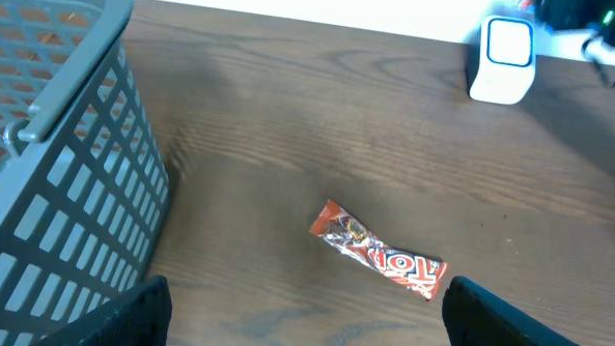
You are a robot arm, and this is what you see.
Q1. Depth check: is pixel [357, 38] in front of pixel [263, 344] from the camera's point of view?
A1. No.

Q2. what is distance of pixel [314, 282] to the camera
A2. The estimated depth of pixel [314, 282] from the camera is 410 mm.

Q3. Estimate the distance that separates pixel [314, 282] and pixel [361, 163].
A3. Pixel [361, 163] lies at a distance from pixel [314, 282] of about 188 mm.

